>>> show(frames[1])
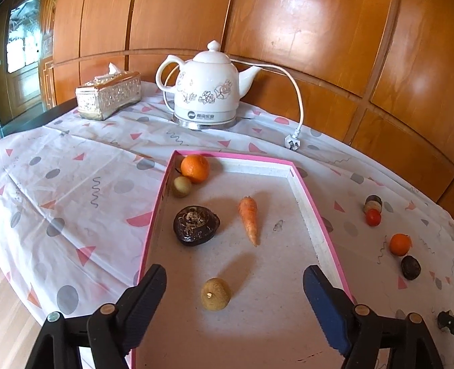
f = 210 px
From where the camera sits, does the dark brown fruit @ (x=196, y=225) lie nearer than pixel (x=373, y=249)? yes
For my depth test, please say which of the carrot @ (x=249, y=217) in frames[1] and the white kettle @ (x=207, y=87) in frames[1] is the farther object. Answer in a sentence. Looking at the carrot @ (x=249, y=217) in frames[1] and the white kettle @ (x=207, y=87) in frames[1], the one further back is the white kettle.
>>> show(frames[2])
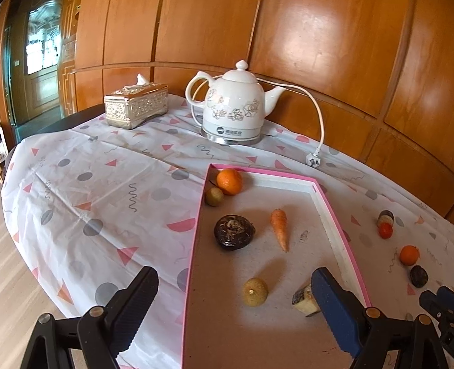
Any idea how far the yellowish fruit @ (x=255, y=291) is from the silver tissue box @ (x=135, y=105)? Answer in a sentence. The direct distance between the yellowish fruit @ (x=255, y=291) and the silver tissue box @ (x=135, y=105) works out to 0.514 m.
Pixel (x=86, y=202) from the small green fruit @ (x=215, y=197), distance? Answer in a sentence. Going straight from pixel (x=86, y=202) to the small green fruit @ (x=215, y=197) covers 0.200 m.
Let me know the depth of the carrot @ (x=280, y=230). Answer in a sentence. The picture puts the carrot @ (x=280, y=230) at a depth of 0.249 m.
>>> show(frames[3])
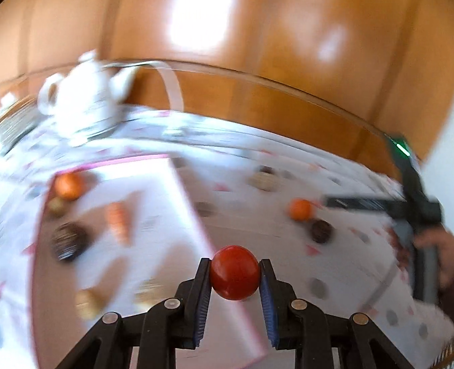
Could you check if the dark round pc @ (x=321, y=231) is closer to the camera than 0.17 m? no
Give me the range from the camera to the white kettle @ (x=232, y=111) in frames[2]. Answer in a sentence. The white kettle @ (x=232, y=111) in frames[2] sits 0.426 m from the camera.
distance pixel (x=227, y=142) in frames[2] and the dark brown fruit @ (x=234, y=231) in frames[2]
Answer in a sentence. The distance from pixel (x=227, y=142) in frames[2] to the dark brown fruit @ (x=234, y=231) in frames[2] is 0.287 m.
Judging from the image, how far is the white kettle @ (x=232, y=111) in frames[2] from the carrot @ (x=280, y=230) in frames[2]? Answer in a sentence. Taking depth into account, the white kettle @ (x=232, y=111) in frames[2] and the carrot @ (x=280, y=230) in frames[2] are 0.284 m apart.
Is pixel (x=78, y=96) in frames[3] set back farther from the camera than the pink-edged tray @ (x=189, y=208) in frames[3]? yes
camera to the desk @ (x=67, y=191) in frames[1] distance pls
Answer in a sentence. The desk @ (x=67, y=191) in frames[1] is at a depth of 0.242 m.
